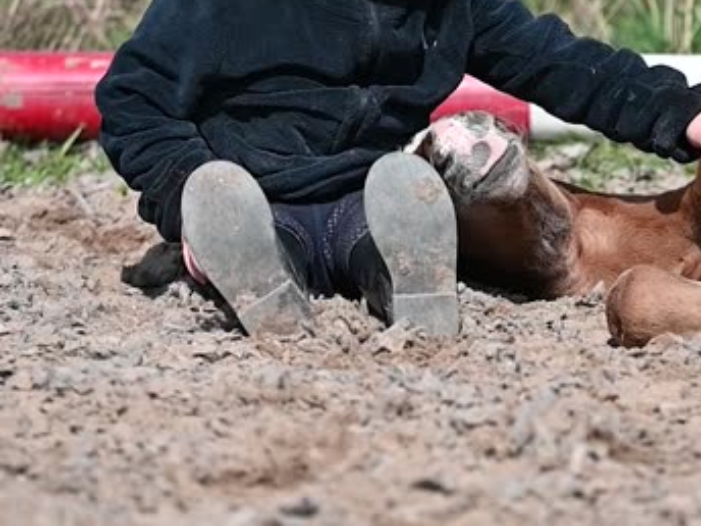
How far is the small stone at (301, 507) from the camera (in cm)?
503.9
